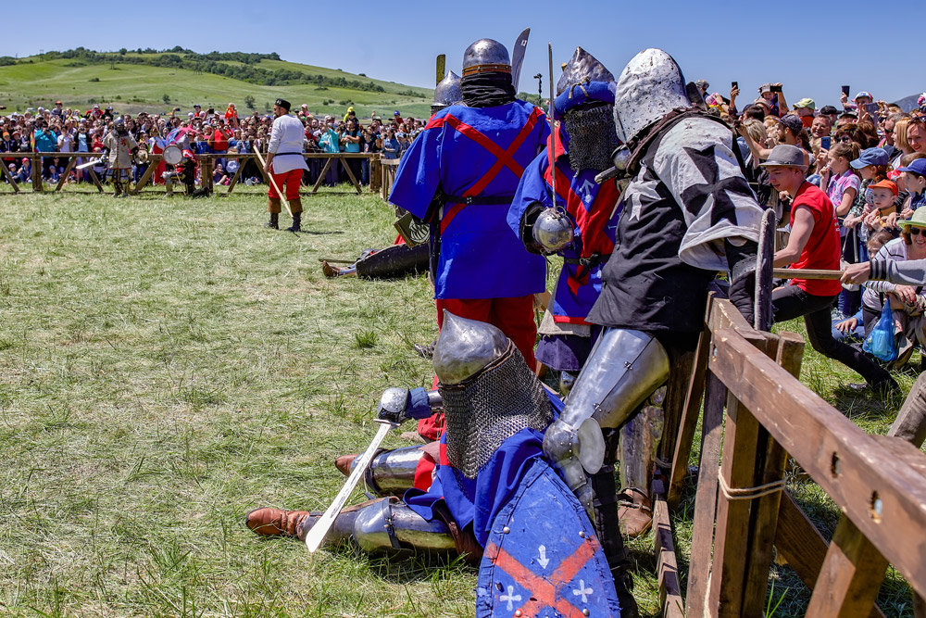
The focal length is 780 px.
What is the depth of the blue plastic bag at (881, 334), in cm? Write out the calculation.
Endpoints: (889, 299), (862, 350)
Actual size ~ 34.5 cm
Apparent size = sqrt((889 - 862)**2 + (350 - 299)**2) = 58 px
Distance = focal length * actual size / apparent size = 780 * 34.5 / 58 = 464.0 cm
